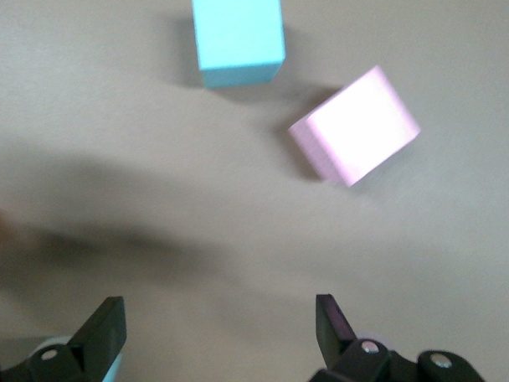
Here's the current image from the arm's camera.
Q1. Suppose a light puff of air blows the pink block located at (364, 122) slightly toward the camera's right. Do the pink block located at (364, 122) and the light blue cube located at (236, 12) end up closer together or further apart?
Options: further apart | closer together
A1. further apart

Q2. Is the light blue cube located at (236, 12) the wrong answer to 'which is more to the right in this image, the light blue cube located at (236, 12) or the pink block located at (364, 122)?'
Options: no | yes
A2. yes

